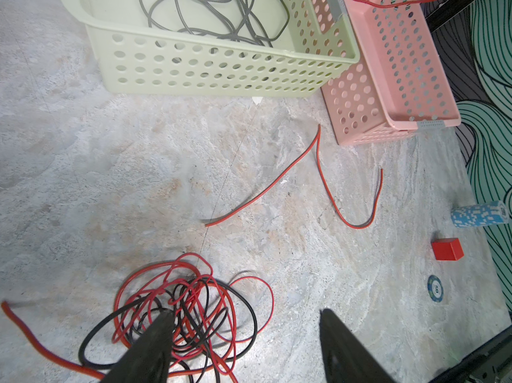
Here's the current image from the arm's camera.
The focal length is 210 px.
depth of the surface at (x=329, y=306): 27.3 cm
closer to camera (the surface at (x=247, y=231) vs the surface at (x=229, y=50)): The surface at (x=229, y=50)
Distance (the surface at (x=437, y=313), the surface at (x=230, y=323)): 36.6 cm
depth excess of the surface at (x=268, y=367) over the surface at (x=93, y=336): 5.8 cm
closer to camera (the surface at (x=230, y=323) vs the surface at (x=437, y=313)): The surface at (x=230, y=323)
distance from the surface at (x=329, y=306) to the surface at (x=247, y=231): 14.0 cm
